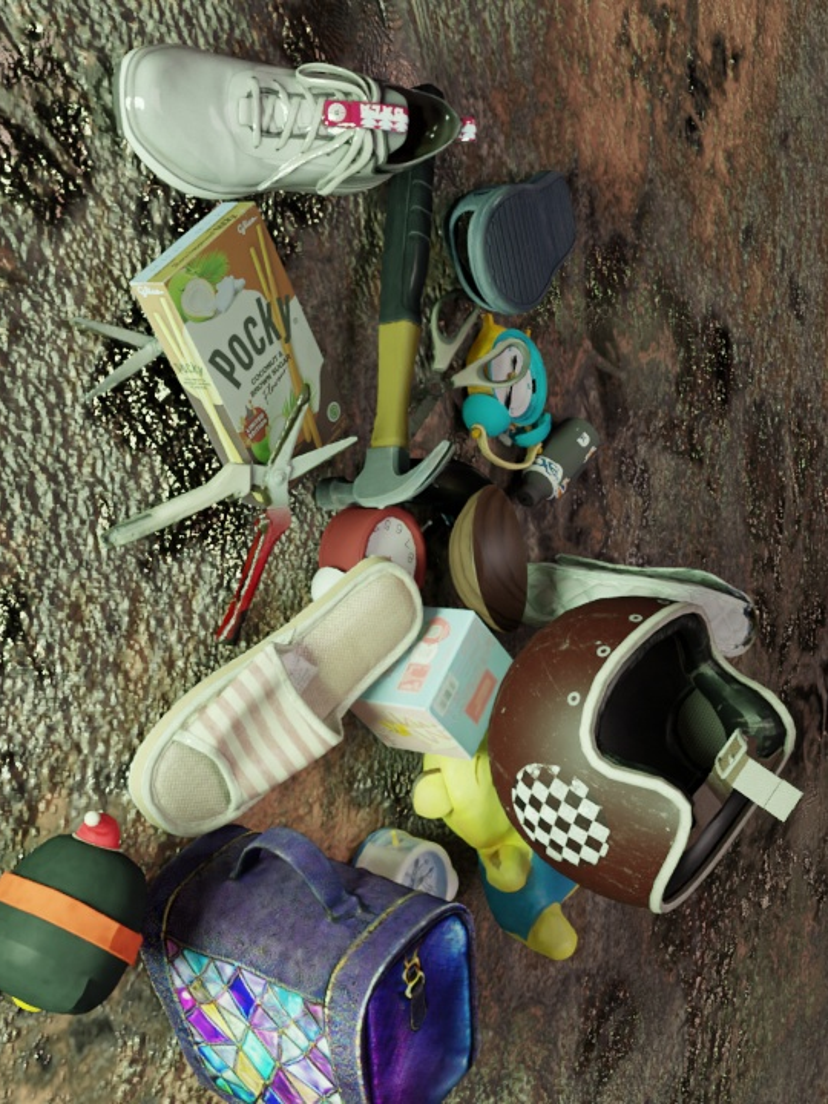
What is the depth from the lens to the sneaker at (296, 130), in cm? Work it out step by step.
Edges: (116, 91), (472, 137)
Physical size across the view ≈ 24.4 cm
Size in the image = √((472 − 116)² + (137 − 91)²) = 359 px
Focal length ≈ 1410 px
Distance = focal length × physical size / size in the image = 1410 × 24.4 / 359 = 95.8 cm
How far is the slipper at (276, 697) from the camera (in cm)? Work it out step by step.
Edges: (138, 810), (421, 599)
Physical size across the view ≈ 25.1 cm
Size in the image = √((421 − 138)² + (810 − 599)²) = 353 px
Distance = focal length × physical size / size in the image = 1410 × 25.1 / 353 = 100.3 cm
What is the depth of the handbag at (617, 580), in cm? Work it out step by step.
Edges: (527, 583), (754, 621)
Physical size across the view ≈ 20.6 cm
Size in the image = √((754 − 527)² + (621 − 583)²) = 230 px
Distance = focal length × physical size / size in the image = 1410 × 20.6 / 230 = 126.3 cm
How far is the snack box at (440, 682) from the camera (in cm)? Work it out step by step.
Edges: (481, 619), (387, 745)
Physical size across the view ≈ 12.5 cm
Size in the image = √((481 − 387)² + (745 − 619)²) = 157 px
Distance = focal length × physical size / size in the image = 1410 × 12.5 / 157 = 112.3 cm
